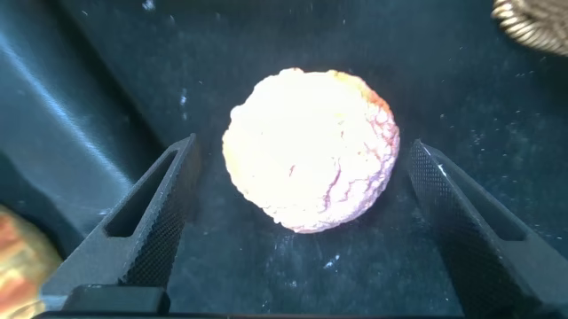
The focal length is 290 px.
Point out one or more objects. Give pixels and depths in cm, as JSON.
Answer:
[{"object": "round pinkish cream puff", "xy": [310, 151], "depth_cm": 10.5}]

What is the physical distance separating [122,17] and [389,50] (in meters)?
0.15

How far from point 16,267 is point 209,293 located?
10.4 centimetres

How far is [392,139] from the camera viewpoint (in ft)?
0.38

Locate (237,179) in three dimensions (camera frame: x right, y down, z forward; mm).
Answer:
(-20, 7, 127)

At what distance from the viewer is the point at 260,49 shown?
0.16m

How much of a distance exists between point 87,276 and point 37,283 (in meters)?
0.14

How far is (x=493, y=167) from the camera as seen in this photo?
150 millimetres

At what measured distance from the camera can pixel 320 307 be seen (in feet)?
0.55

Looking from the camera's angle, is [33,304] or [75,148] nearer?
[75,148]

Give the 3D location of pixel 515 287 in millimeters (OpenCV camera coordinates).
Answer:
(55, 29, 67)

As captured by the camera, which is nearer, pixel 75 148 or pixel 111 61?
pixel 75 148

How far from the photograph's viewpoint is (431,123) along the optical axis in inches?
5.93

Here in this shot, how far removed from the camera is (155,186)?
100 millimetres

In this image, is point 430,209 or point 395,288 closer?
point 430,209

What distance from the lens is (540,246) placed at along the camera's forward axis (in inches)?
2.96

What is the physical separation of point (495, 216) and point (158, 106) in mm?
164

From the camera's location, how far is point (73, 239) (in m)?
0.18
